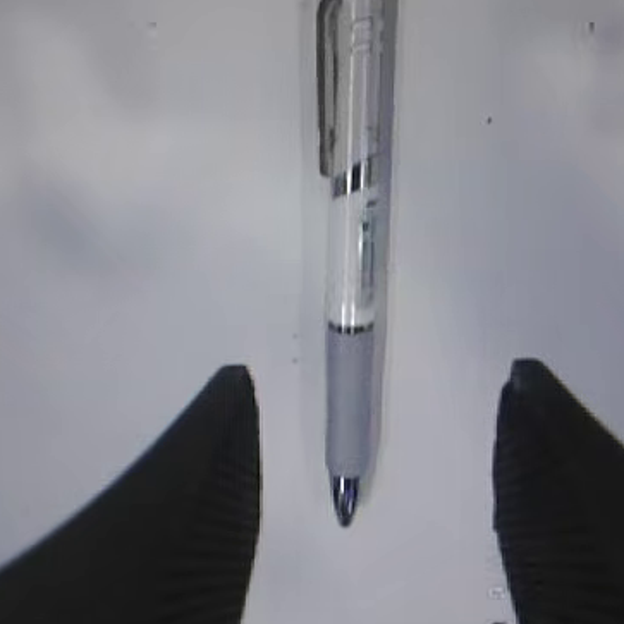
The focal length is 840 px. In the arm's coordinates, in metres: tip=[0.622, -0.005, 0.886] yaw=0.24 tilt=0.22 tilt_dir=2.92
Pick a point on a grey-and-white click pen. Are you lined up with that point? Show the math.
Grey-and-white click pen: at (354, 217)
Going straight down, the gripper lands at: (438, 197)
Offset right in the image ~ -0.020 m
Offset up in the image ~ -0.005 m
Image right, in the arm's axes = (cos(yaw), sin(yaw)) = (cos(0.24), sin(0.24)) = (0.971, 0.238)
Image up, in the arm's axes = (-sin(yaw), cos(yaw)) = (-0.238, 0.971)
Move = offset right * image right + offset up * image up = -0.020 * (0.971, 0.238) + (-0.005) * (-0.238, 0.971) = (-0.018, -0.010) m
New position = tip + move = (0.622, -0.005) + (-0.018, -0.010) = (0.604, -0.015) m
Distance to move = sqrt((-0.018)**2 + (-0.010)**2) = 0.021 m
Lined up (within 0.02 m)? 0.021 >= 0.02, so no
